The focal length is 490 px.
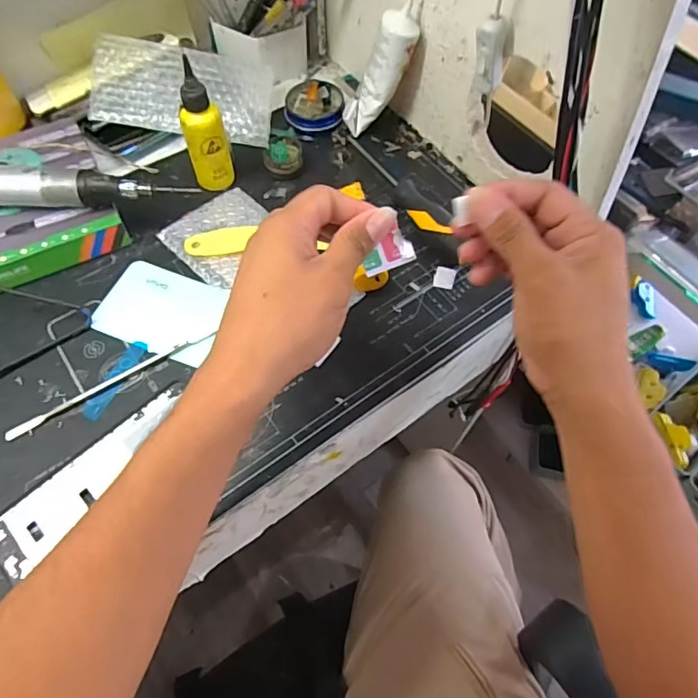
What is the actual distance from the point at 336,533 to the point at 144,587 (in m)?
0.873

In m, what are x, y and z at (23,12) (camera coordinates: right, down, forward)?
(-0.316, -0.326, 0.479)

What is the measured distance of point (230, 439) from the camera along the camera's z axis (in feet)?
0.867

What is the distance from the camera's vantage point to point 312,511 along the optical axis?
3.618 feet

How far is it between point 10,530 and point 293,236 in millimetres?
271

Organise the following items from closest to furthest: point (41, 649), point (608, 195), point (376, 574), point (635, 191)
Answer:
point (41, 649), point (608, 195), point (376, 574), point (635, 191)

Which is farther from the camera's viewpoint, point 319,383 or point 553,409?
point 319,383

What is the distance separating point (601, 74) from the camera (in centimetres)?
33.6

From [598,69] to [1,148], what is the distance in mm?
504

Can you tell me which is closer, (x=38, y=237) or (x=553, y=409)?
(x=553, y=409)

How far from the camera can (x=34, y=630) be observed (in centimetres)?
22.7

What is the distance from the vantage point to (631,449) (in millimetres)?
276

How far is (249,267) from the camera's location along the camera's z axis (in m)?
0.274

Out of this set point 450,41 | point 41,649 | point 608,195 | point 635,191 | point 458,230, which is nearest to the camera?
point 41,649

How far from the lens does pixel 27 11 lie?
1.580ft

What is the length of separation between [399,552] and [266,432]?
0.267m

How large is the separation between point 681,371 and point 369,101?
80.2cm

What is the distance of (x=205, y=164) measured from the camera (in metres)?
0.450

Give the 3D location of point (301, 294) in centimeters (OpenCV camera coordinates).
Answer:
(-2.5, -2.9, 26.3)

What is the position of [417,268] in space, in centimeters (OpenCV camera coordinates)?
(6.2, -7.3, 44.6)

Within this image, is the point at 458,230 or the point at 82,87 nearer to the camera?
the point at 458,230

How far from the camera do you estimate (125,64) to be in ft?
1.569

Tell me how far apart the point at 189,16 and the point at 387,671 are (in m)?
0.708
